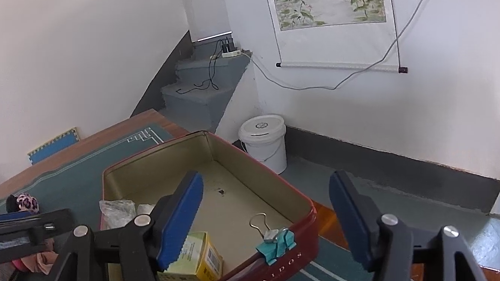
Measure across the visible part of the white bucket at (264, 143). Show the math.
Real size ≈ 26.0 cm
Opposite edges: (244, 144), (284, 144)
Size in pixels = 284 − 244 = 40 px
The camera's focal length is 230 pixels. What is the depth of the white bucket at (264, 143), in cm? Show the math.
Depth = focal length × real size / size in pixels = 230 × 26.0 / 40 = 149.5 cm
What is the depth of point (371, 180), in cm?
121.6
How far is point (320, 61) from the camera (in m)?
1.187
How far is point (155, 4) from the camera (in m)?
1.848
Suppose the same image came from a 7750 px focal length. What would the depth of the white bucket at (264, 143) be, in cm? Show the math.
Depth = focal length × real size / size in pixels = 7750 × 26.0 / 40 = 5037.5 cm
